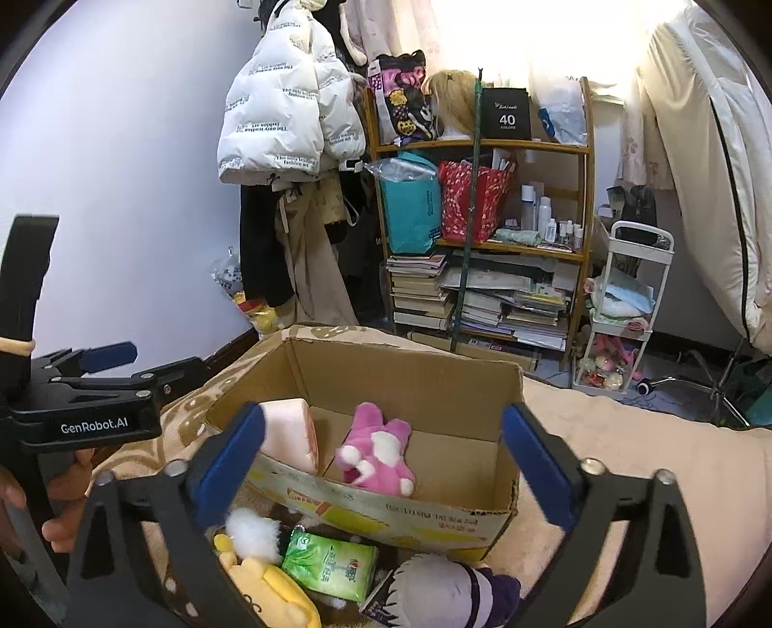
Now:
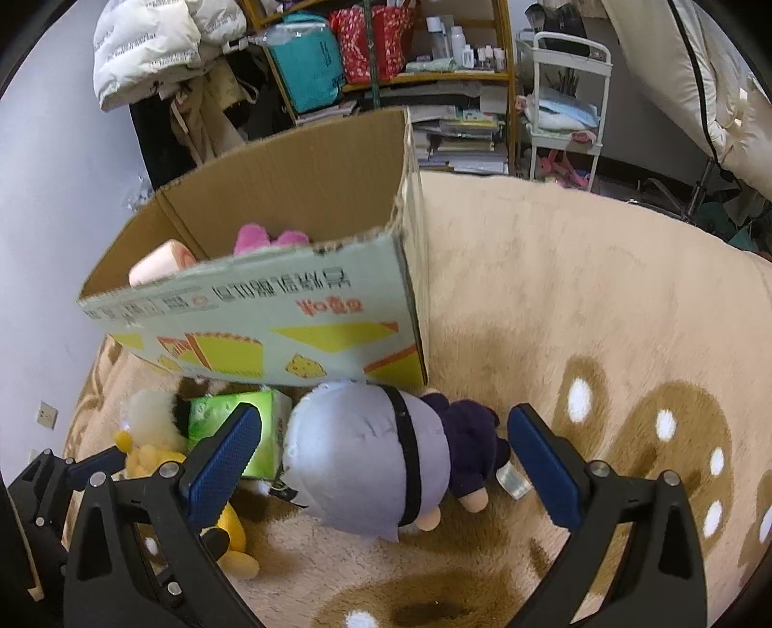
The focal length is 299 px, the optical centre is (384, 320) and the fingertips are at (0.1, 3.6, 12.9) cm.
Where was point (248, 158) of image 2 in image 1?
[384, 355]
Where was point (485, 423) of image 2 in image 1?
[515, 592]
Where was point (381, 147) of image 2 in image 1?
[497, 390]
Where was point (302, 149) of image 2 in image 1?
[433, 368]
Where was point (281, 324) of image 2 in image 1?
[417, 525]
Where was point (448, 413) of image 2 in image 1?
[495, 583]
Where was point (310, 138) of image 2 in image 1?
[442, 363]
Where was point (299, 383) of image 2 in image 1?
[392, 544]
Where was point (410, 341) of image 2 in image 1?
[488, 544]
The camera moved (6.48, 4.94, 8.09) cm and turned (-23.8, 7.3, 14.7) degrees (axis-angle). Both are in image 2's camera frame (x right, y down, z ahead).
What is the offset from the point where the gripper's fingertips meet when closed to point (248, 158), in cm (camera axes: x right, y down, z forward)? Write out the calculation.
Match in image 1: (384, 355)
Lens distortion: too large to triangulate
Depth ≈ 19.1 cm
Right of the camera ≈ -10.7 cm
Down from the camera ≈ -12.7 cm
From the fingertips = (right, down, depth) - fingertips = (-10.7, -12.7, 19.1) - (0.1, 3.6, 12.9) = (-10.8, -16.3, 6.2) cm
Is that point where the fingertips would close? no
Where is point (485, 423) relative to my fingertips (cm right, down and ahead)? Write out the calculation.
Match in image 1: (515, 592)
Lens distortion: too large to triangulate
Depth ≈ 12.6 cm
Right of the camera ≈ 4.6 cm
Down from the camera ≈ 4.7 cm
From the fingertips = (right, down, depth) - fingertips = (4.6, 4.7, 12.6) - (0.1, 3.6, 12.9) = (4.5, 1.1, -0.3) cm
Is that point where the fingertips would close? maybe
